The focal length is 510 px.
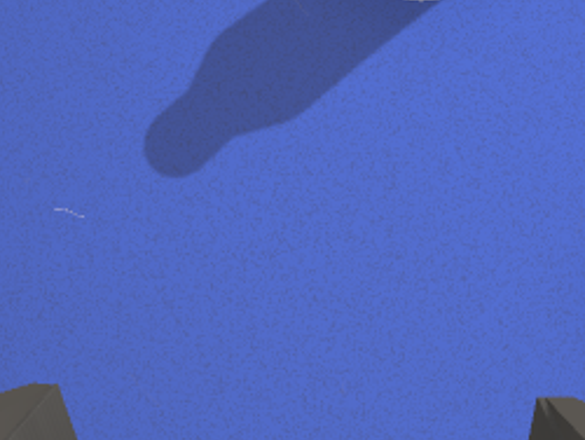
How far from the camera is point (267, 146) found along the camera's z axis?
0.226 meters

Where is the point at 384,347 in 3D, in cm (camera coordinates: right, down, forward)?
(3.9, 5.4, 20.9)

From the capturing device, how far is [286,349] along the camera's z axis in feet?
0.693

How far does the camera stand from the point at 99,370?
215 mm

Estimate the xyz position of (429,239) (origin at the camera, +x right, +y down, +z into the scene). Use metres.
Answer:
(0.059, 0.008, 0.215)

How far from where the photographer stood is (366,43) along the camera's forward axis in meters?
0.232

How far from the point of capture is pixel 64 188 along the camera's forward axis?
22.9 cm

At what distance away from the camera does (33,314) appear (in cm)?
22.1

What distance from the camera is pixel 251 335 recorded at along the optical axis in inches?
8.39

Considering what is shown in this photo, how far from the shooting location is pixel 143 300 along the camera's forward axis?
0.218 meters

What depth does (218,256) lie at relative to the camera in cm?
21.9
